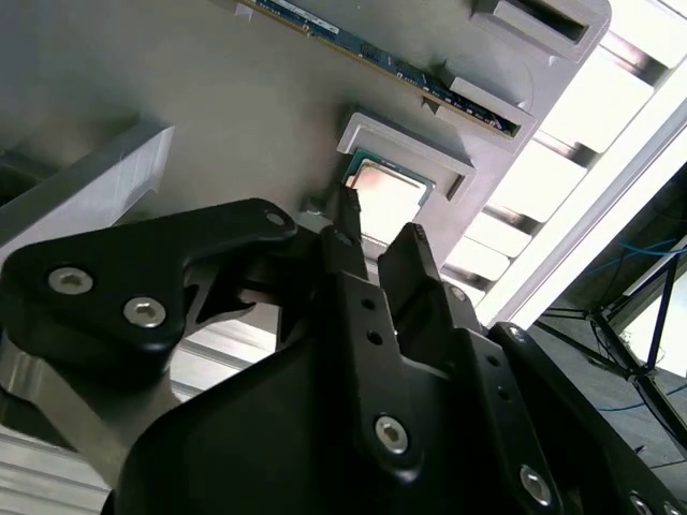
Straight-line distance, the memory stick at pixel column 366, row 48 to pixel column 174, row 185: eleven centimetres.
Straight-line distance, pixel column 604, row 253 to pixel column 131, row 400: one hundred thirty-seven centimetres.
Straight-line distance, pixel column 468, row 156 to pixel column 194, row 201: thirteen centimetres.
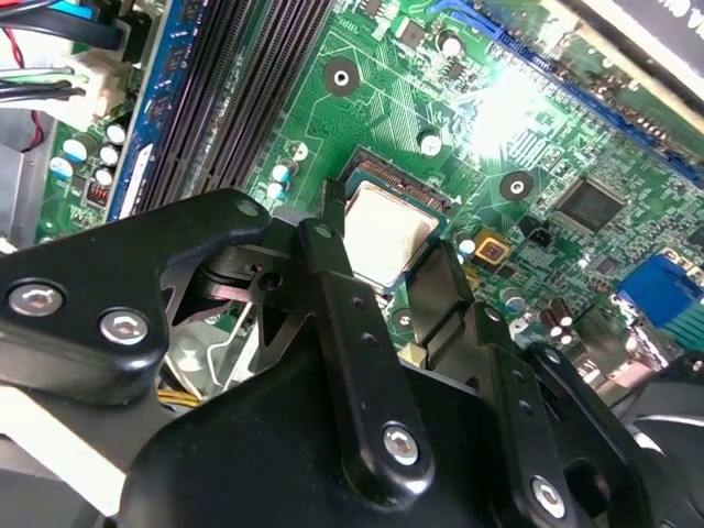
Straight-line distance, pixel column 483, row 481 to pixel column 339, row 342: three centimetres.
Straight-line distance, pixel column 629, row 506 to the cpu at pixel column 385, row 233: ten centimetres.
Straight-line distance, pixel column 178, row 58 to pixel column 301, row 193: six centimetres.
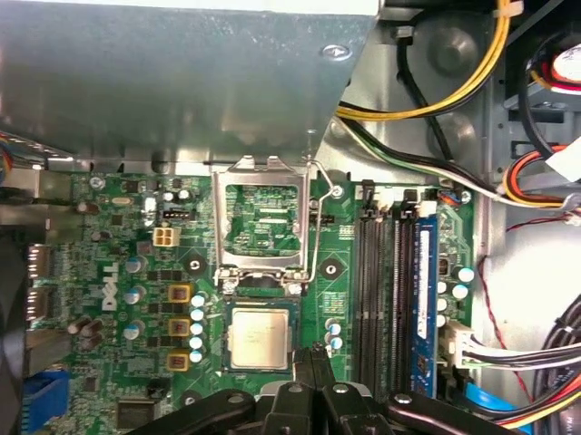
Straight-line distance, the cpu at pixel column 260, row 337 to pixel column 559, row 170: sixteen centimetres.
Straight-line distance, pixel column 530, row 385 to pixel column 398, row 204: fourteen centimetres.
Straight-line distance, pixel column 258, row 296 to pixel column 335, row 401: eleven centimetres.
